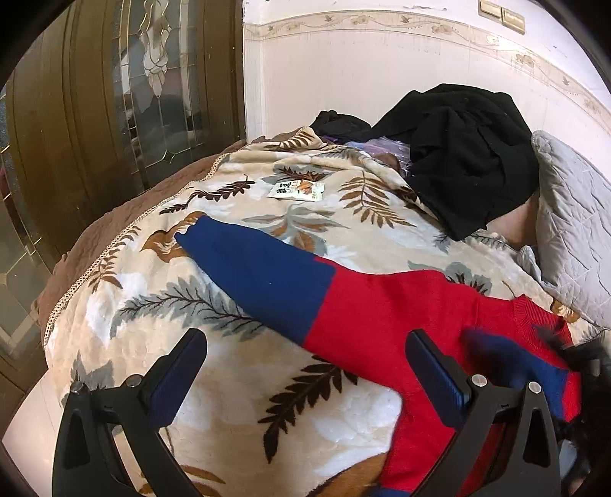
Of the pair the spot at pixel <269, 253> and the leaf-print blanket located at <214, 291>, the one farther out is the spot at pixel <269, 253>.
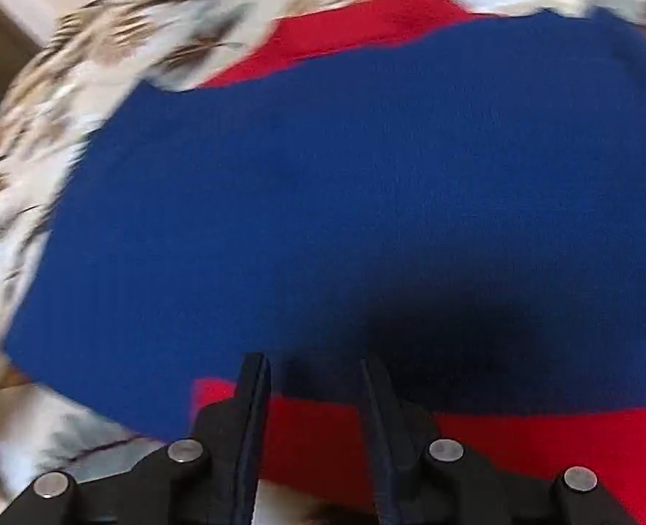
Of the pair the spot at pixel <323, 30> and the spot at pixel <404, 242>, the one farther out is the spot at pixel <323, 30>.
